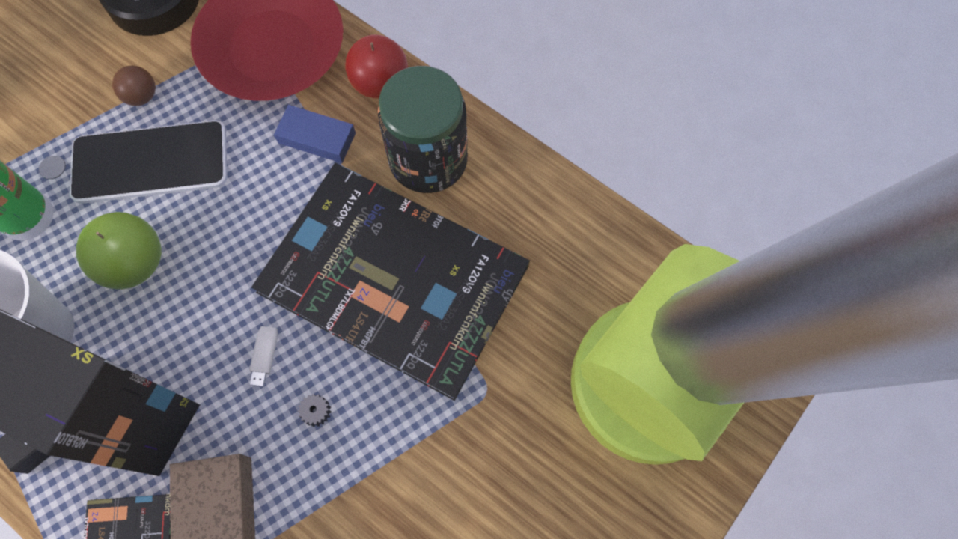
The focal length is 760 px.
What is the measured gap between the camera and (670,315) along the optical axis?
49.9 cm

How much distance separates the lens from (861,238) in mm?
302

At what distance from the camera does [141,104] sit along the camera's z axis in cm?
76.9

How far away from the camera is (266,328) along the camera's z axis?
27.50 inches

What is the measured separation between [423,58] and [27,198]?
1.049m

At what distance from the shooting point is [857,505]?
1.329 m

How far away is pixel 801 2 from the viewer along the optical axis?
1677 millimetres

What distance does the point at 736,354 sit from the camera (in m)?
0.410

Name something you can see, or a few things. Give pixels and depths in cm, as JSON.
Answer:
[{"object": "gear", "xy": [309, 408], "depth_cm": 66.7}, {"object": "book", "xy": [393, 279], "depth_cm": 70.4}]

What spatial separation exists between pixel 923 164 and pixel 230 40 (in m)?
1.380

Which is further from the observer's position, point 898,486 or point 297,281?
point 898,486

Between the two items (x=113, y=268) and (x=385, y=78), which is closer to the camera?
(x=113, y=268)

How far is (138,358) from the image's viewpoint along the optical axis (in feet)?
2.285

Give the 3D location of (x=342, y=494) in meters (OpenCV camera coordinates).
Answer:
(-0.118, 0.194, 0.658)

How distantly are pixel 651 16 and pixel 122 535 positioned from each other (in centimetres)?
145.6

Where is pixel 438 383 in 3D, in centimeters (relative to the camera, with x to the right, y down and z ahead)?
(-3.5, 10.0, 67.2)

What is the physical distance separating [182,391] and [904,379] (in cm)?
57.9

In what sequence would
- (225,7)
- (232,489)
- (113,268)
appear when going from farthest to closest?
(225,7) > (113,268) > (232,489)
